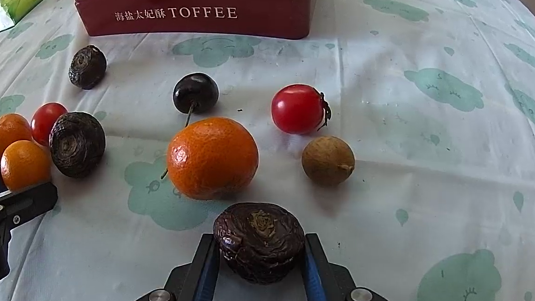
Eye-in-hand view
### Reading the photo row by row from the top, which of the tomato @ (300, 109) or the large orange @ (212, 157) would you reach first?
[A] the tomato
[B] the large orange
A

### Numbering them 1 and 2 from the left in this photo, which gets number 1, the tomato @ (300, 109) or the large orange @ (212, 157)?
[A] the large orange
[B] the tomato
A

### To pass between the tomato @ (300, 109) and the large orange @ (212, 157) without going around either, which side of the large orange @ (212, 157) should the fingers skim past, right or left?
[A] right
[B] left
A

